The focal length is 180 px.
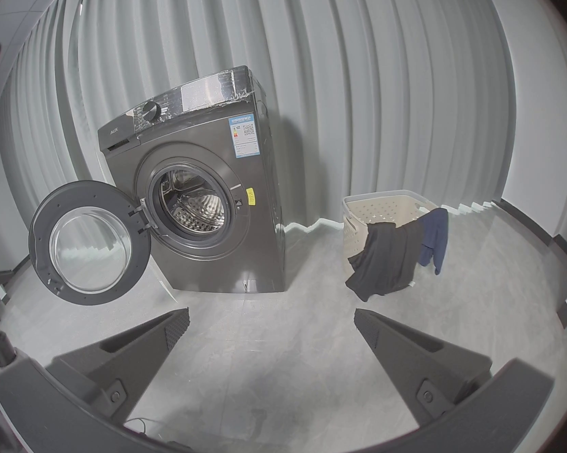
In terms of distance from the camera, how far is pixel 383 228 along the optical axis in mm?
521

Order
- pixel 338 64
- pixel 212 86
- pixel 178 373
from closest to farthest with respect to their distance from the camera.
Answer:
pixel 212 86 < pixel 178 373 < pixel 338 64

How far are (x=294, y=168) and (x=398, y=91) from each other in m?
0.770

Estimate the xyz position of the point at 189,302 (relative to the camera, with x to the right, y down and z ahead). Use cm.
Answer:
(-45.0, 37.6, 75.1)

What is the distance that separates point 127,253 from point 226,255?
0.379m

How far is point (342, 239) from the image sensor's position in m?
1.065

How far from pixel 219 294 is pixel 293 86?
1.101 meters

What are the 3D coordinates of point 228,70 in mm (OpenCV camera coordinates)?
(-128, -387, 336)

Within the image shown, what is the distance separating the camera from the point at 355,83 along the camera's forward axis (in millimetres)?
772

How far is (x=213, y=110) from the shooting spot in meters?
0.383

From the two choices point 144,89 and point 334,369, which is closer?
point 334,369

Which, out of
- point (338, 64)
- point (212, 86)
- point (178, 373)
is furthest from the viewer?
point (338, 64)

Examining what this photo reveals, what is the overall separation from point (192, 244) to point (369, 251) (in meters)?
0.627

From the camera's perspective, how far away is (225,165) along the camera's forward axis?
1.537 ft

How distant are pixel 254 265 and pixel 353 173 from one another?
2.718 ft

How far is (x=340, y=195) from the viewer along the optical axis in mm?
1078

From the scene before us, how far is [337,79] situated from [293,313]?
44.51 inches

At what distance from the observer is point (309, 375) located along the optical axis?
18.55 inches

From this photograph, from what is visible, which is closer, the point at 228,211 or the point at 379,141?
the point at 228,211

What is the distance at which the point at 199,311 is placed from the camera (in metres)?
0.711

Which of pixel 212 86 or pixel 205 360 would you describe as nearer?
pixel 212 86

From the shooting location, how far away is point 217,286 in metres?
0.750

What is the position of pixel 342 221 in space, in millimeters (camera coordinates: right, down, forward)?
(392, -36, 1163)
